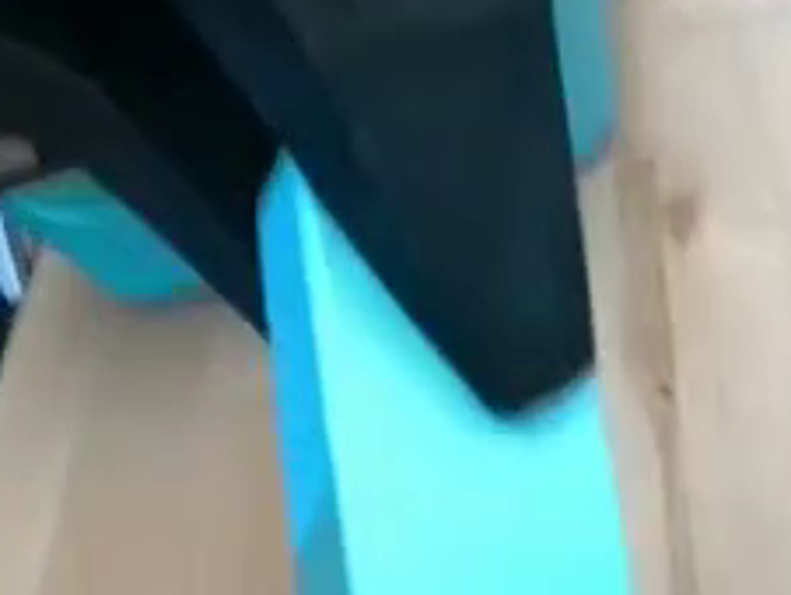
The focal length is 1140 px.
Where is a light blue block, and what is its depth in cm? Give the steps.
Pixel: (453, 502)
Endpoints: (289, 493), (609, 455)
Apparent size = sqrt((609 - 289)^2 + (493 - 455)^2) = 322 px
Actual size: about 2.9 cm
Depth = focal length * actual size / apparent size = 1140 * 2.9 / 322 = 10.3 cm
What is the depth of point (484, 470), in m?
0.100
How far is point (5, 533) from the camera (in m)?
0.345
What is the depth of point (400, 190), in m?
0.095
